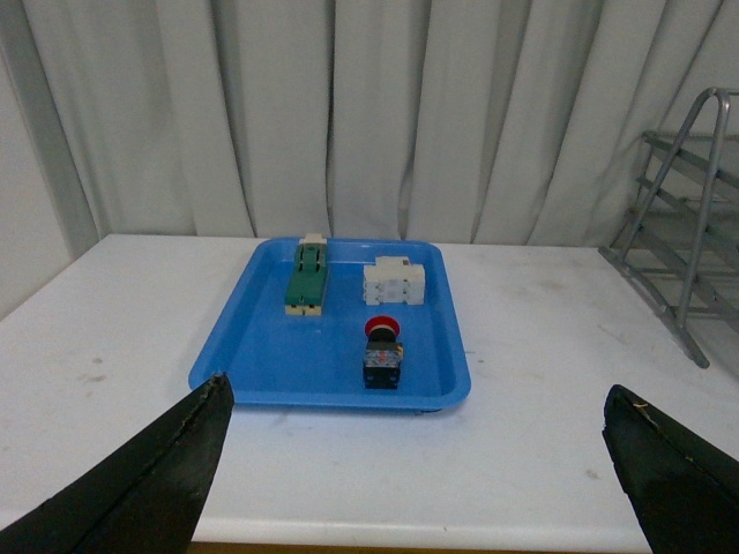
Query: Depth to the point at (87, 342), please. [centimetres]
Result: The point at (87, 342) sits about 50.9 cm away.
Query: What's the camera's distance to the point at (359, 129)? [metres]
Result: I'd estimate 0.616 m.
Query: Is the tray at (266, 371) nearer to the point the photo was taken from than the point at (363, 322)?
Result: Yes
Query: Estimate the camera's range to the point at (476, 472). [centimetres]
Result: It's 37.9 cm away.
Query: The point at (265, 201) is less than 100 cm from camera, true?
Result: Yes
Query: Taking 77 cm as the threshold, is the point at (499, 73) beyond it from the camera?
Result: No
